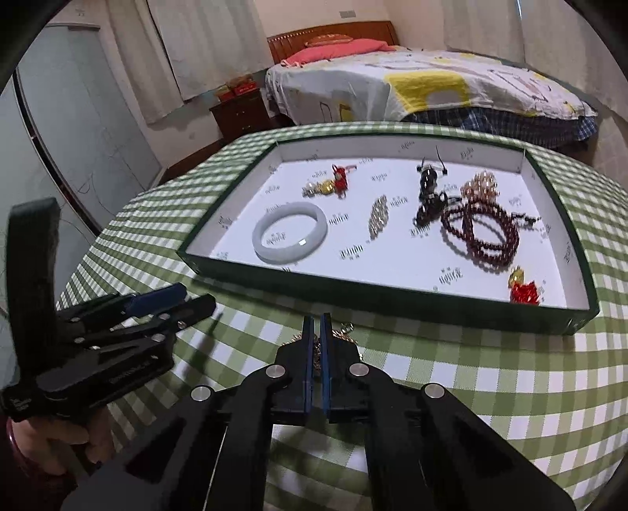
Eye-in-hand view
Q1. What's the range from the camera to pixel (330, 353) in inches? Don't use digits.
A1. four inches

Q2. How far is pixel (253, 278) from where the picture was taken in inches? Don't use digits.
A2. seven inches

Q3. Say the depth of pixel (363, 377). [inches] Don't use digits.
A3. three inches

